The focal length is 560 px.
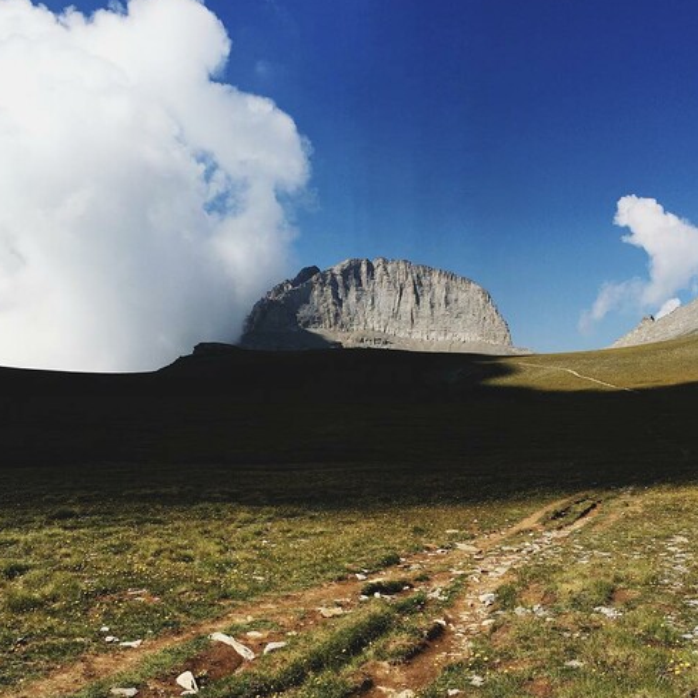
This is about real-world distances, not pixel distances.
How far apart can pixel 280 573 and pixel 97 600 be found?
6819 millimetres

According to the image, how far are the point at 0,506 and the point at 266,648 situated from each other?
31.5 metres

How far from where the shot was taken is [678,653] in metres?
12.8

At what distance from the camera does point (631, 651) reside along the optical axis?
13.2 m

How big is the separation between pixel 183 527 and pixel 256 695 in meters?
20.5

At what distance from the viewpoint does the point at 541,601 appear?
58.5 feet

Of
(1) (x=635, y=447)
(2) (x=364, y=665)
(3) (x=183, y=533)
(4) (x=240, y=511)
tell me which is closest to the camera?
(2) (x=364, y=665)

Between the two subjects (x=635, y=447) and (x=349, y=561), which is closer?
(x=349, y=561)

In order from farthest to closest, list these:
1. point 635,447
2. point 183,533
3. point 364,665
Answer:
point 635,447 → point 183,533 → point 364,665

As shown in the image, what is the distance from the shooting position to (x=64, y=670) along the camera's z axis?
1357 cm

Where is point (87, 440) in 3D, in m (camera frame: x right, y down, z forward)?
(-37.45, 13.36, 80.10)

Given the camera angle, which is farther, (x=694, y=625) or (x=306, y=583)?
(x=306, y=583)

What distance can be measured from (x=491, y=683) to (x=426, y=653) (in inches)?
97.6

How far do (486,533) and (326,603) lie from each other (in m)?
15.1

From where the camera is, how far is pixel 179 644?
14.9 metres

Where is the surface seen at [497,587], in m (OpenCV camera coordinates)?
(5.45, 8.78, 19.82)

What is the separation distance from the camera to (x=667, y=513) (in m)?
34.8

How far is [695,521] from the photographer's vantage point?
1247 inches

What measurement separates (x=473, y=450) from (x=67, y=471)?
44746 mm

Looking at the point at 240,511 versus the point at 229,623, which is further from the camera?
the point at 240,511

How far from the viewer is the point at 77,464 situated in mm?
61937

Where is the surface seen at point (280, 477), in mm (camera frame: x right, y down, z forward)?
(-6275, 11953, 50689)

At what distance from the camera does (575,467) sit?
54990 mm
